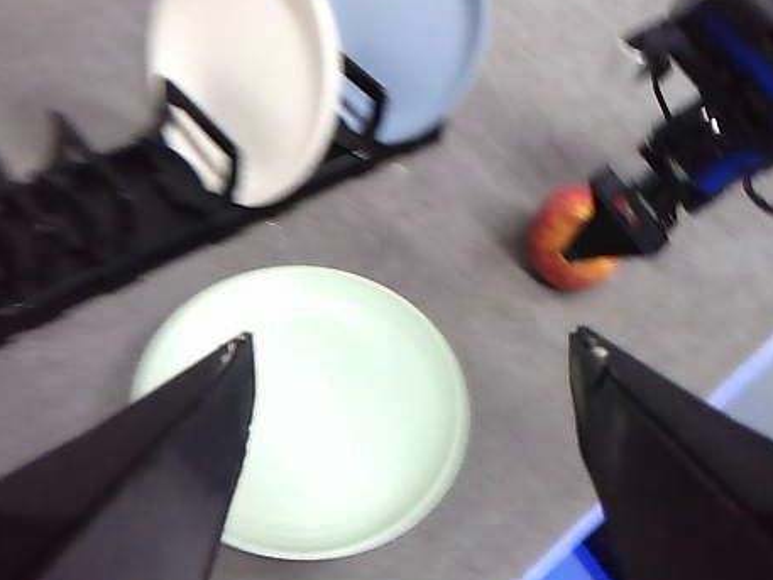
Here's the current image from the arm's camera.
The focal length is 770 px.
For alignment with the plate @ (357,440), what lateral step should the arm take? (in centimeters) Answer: 3.5 left
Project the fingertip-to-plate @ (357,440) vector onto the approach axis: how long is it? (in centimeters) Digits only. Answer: 28.0
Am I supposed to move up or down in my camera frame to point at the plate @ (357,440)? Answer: down
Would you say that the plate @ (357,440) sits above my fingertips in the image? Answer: no
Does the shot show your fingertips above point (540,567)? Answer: yes
